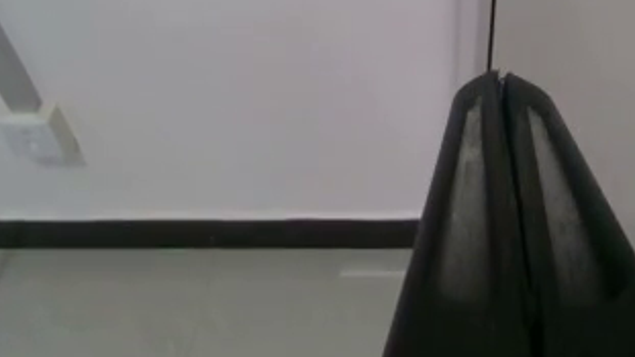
What's the camera's distance to pixel (603, 56)? Answer in a sentence.

Pixel (603, 56) lies at roughly 16.1 in from the camera.

What distance separates pixel (70, 190) from pixel (584, 113)? Answer in a sentence.

A string stretched from pixel (70, 190) to pixel (584, 113) would measure 29.5 in.

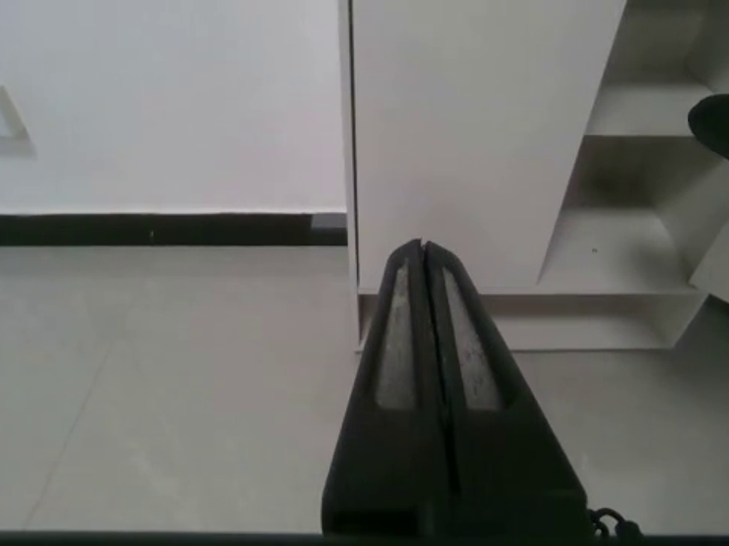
What's the camera's distance to pixel (193, 166)? Answer in a sentence.

Pixel (193, 166) lies at roughly 30.8 in from the camera.

What distance separates pixel (149, 29) from pixel (193, 166)? Answer in a sentence.

A string stretched from pixel (149, 29) to pixel (193, 166) would measure 7.8 in.

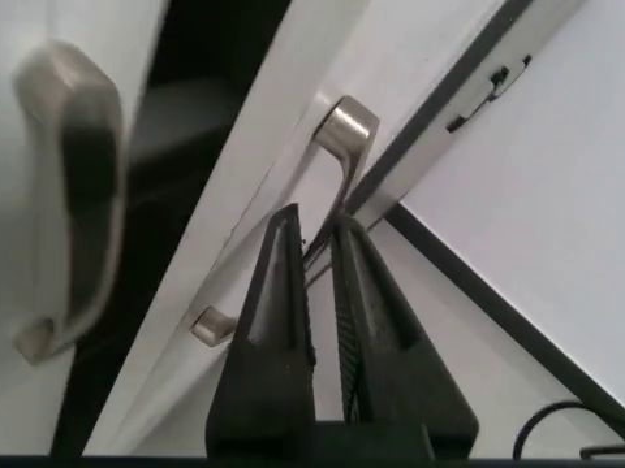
What's the camera's distance to pixel (443, 306)? Answer in a sentence.

Pixel (443, 306) lies at roughly 48.4 in from the camera.

What distance separates pixel (461, 187) from pixel (591, 388)? Answer in a sentence.

A string stretched from pixel (461, 187) to pixel (591, 388) would measure 24.8 in.

